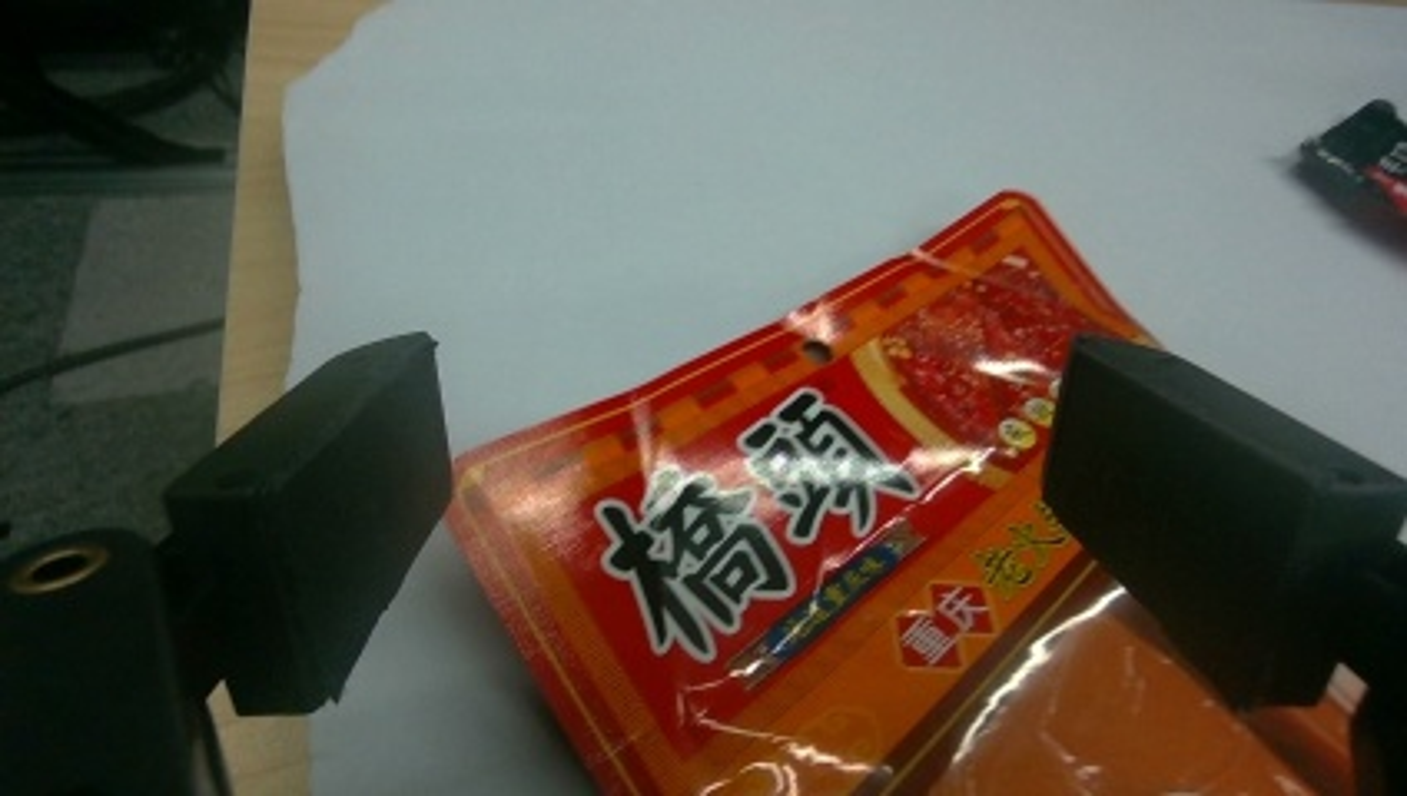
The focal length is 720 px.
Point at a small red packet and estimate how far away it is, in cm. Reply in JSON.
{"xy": [778, 562], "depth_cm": 13.5}
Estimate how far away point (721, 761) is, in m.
0.111
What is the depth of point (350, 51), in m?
0.218
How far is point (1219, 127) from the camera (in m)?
0.309
